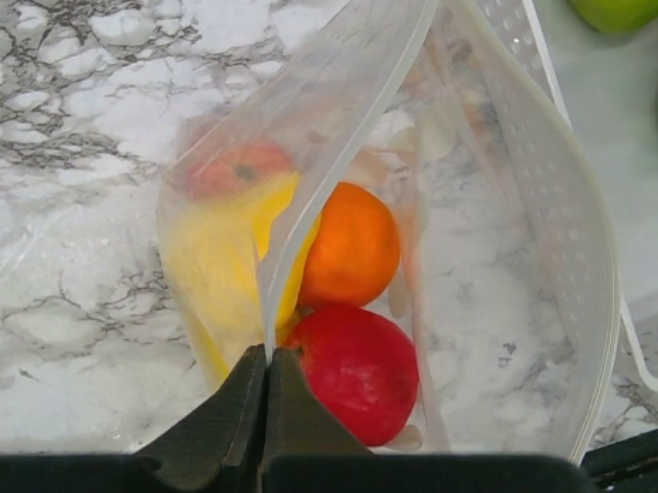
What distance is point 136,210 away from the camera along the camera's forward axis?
35.8 cm

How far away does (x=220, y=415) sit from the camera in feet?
0.304

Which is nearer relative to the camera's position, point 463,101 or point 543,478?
point 543,478

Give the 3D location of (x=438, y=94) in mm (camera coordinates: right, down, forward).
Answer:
(75, -104, 394)

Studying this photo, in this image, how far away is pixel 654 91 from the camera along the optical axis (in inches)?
16.47

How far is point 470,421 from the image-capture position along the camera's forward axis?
39.6 centimetres

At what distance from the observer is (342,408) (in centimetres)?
27.5

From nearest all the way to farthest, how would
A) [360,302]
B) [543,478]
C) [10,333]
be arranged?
[543,478]
[360,302]
[10,333]

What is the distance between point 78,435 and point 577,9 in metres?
0.432

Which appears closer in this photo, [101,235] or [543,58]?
[543,58]

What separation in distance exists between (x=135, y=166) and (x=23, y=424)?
0.605 feet

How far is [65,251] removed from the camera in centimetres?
35.0

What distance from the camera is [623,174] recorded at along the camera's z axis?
1.361 ft

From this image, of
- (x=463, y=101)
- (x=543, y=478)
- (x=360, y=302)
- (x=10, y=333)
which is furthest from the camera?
(x=463, y=101)

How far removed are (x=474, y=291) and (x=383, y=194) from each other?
0.094 meters

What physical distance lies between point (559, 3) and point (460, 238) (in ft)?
0.580

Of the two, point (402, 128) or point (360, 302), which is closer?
point (360, 302)

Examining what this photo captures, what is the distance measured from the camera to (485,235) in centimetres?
39.9

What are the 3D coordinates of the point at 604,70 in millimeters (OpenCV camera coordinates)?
(194, -124, 412)

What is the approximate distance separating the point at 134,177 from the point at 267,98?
0.101m

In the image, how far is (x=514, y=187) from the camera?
0.403 meters

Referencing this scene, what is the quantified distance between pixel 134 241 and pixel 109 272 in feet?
0.084

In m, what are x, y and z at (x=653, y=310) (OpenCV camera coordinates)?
(0.238, 0.048, 0.418)
